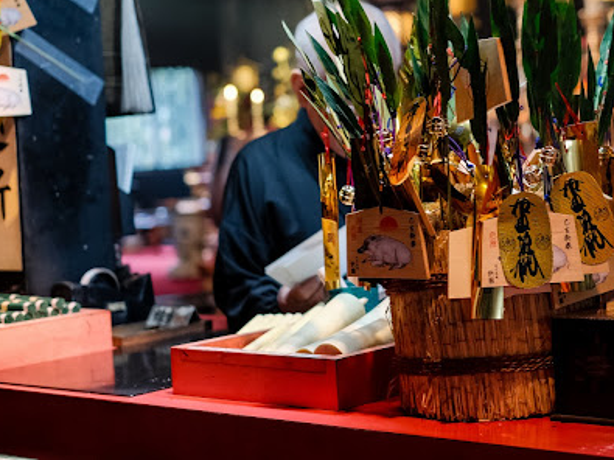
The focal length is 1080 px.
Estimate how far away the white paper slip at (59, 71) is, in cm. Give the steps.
Edge pixels: (17, 36), (101, 95)
Actual size ≈ 31.2 cm
Size in pixels = sqrt((101 - 17)^2 + (95 - 36)^2) = 103 px
Depth = focal length * actual size / size in pixels = 1080 * 31.2 / 103 = 327.1 cm
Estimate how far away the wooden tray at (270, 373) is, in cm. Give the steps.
Edge pixels: (170, 362), (394, 380)
Actual size ≈ 37.2 cm
Size in pixels = sqrt((394 - 170)^2 + (380 - 362)^2) = 225 px
Depth = focal length * actual size / size in pixels = 1080 * 37.2 / 225 = 178.6 cm
